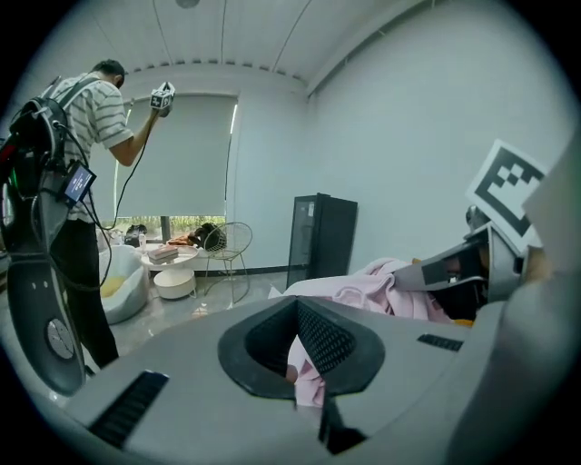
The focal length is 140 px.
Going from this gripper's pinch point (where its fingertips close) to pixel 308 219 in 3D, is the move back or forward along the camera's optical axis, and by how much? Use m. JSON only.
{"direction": "forward", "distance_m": 0.868}

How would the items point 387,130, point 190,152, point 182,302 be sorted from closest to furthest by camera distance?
point 387,130
point 182,302
point 190,152

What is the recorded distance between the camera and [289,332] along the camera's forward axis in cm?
9.0

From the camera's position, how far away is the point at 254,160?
5.047ft

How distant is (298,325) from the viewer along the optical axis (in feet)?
0.316

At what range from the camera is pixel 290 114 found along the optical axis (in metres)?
1.568

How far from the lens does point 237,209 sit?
1.576m

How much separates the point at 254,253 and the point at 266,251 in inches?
6.29

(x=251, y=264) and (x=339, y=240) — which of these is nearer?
(x=339, y=240)

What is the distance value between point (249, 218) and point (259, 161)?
723mm

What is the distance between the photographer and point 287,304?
0.093 metres

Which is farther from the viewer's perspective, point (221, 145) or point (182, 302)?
point (221, 145)

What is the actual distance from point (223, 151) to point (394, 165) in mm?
1831

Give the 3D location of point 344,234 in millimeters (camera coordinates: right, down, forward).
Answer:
(394, 31, 1026)

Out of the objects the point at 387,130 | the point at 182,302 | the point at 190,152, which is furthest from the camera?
the point at 190,152

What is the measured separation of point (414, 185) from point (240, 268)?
1933 mm

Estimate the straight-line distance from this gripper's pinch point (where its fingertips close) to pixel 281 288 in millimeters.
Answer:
1557

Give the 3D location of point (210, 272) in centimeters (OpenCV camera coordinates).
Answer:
(-106.9, 52.9, 155.7)

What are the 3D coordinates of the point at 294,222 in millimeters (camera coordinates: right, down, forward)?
(8, -68, 1193)

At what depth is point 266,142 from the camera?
1.542 meters

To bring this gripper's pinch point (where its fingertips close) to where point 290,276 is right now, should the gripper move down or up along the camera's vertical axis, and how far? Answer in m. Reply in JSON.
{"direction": "down", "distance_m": 0.383}

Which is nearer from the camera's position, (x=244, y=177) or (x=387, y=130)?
(x=387, y=130)

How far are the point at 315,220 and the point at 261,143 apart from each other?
131.4 centimetres

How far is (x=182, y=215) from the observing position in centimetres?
146.2

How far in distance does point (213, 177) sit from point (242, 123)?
0.773 m

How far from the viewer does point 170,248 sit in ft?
3.597

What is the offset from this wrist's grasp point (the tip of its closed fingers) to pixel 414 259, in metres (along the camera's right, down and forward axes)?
(0.619, 0.095, 0.459)
